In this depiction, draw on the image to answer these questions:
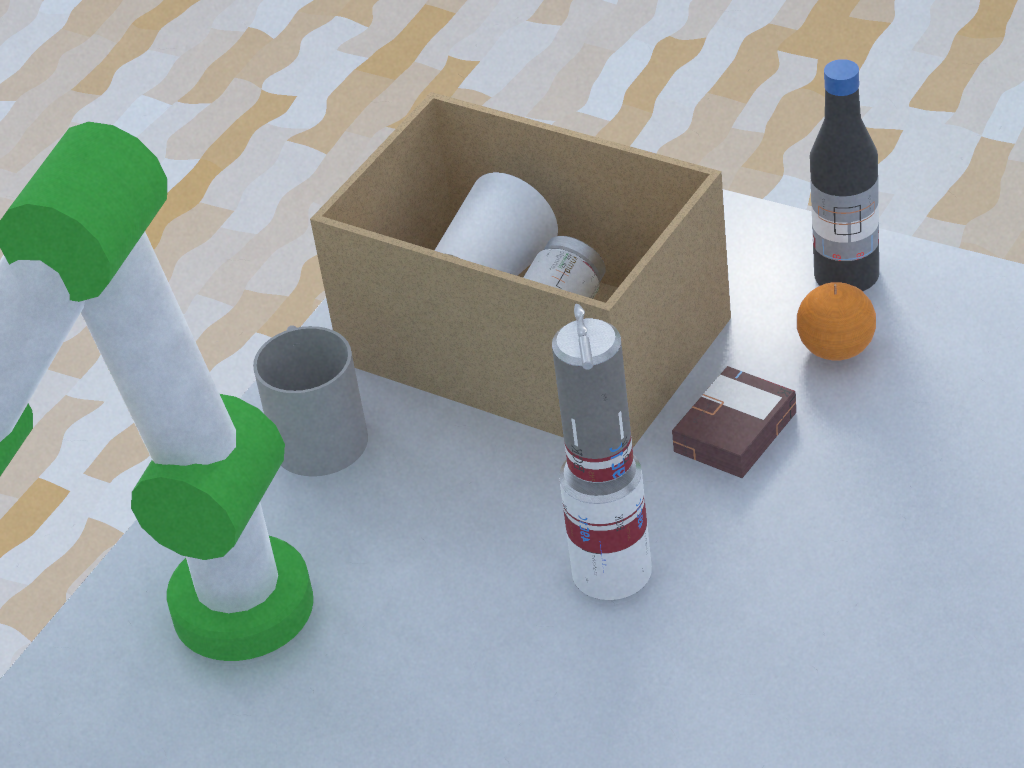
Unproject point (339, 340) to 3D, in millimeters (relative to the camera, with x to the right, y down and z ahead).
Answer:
(-150, -38, 2247)

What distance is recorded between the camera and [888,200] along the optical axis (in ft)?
11.785

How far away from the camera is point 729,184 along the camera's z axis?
3.656m

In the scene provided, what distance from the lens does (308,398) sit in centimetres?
220.2

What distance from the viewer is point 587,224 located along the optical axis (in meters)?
2.368

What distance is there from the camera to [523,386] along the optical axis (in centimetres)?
225.0

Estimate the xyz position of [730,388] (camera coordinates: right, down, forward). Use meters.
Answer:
(0.190, 0.004, 2.250)

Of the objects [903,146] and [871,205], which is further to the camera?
[903,146]

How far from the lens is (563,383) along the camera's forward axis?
1982 millimetres

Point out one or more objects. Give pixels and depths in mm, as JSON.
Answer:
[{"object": "can", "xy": [607, 533], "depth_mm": 2060}, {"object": "cup", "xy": [500, 224], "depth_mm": 2297}]

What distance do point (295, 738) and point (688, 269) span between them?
53.6 centimetres

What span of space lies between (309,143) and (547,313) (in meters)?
1.722

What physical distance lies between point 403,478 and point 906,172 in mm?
1574

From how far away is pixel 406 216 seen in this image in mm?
2386

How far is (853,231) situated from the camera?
91.14 inches

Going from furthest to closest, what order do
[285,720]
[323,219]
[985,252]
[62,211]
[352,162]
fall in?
[352,162] → [985,252] → [323,219] → [285,720] → [62,211]

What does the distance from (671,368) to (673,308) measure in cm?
6.2
